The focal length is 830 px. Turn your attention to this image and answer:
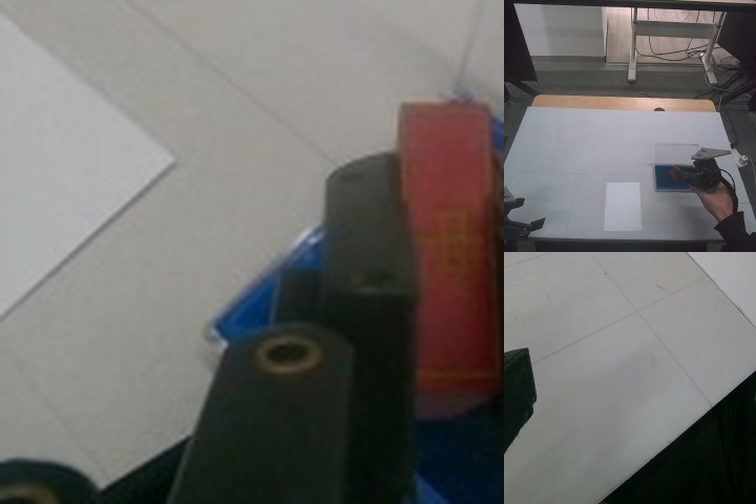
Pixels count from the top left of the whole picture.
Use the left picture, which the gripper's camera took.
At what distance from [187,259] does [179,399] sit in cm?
3.6

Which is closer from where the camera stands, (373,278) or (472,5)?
(373,278)

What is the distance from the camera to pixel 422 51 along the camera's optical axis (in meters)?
0.23

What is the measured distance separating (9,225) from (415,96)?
115 mm

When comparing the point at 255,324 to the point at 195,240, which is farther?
the point at 195,240

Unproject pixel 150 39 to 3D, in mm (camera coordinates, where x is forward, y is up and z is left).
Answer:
(252, 65, 30)

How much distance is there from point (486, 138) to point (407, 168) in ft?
0.04

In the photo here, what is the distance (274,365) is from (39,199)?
174 millimetres

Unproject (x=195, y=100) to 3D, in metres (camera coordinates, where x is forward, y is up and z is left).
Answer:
(0.237, 0.044, 0.016)

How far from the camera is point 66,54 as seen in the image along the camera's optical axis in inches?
10.11

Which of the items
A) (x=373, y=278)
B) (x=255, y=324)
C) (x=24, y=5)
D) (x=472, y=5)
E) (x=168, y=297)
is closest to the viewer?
(x=373, y=278)

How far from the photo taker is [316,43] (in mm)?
237

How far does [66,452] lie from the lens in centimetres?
19.9

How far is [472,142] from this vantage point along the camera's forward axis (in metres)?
0.10

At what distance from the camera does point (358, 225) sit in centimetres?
8.9

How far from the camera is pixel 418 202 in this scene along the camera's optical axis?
0.09 m

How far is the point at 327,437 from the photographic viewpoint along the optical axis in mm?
62

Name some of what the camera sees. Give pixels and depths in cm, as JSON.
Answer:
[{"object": "small red block", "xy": [449, 252], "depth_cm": 9.1}]
